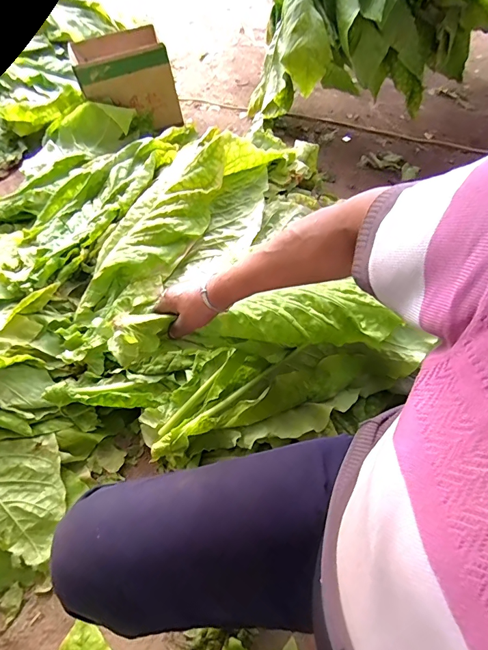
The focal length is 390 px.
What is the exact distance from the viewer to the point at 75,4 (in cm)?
166.3

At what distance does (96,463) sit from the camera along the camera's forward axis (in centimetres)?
84.7

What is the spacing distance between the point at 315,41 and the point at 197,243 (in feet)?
2.064

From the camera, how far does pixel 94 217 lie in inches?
40.36

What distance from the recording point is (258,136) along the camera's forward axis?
1.014 meters

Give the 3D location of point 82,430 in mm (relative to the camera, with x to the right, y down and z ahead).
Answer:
(-360, 235, 859)

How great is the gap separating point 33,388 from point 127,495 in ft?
1.878

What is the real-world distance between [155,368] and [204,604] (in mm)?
501

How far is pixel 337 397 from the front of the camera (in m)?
0.708

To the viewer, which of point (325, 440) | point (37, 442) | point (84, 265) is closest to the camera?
point (325, 440)

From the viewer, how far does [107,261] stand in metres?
0.907

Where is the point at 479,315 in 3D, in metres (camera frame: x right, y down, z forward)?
(0.124, -0.005, 0.204)

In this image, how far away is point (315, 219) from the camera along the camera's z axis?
1.282 feet

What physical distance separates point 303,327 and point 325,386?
146 millimetres

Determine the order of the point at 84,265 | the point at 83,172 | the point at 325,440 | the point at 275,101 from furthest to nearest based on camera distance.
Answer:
the point at 275,101
the point at 83,172
the point at 84,265
the point at 325,440

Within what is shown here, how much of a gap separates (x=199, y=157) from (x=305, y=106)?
3.124ft

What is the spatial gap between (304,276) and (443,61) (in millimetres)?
1173

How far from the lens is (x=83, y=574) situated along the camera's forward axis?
367mm

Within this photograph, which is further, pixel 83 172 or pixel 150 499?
pixel 83 172

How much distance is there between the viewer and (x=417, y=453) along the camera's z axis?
22.4cm

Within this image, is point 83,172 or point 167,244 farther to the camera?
point 83,172

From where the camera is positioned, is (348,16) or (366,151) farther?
(366,151)

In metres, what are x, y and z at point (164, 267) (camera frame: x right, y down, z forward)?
(-0.185, -0.134, 0.899)
